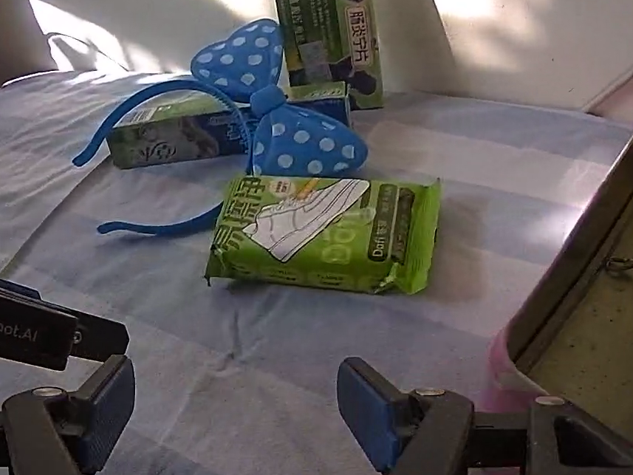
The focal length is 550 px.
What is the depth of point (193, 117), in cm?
42.3
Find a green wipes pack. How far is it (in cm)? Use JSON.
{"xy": [324, 236], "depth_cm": 30.2}
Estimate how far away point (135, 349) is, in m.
0.304
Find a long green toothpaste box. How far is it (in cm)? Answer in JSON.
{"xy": [172, 140], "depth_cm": 43.8}
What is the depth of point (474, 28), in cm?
39.6
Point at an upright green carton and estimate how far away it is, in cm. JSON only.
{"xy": [334, 38], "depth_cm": 42.1}
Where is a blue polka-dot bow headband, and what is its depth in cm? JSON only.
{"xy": [268, 125], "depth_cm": 38.5}
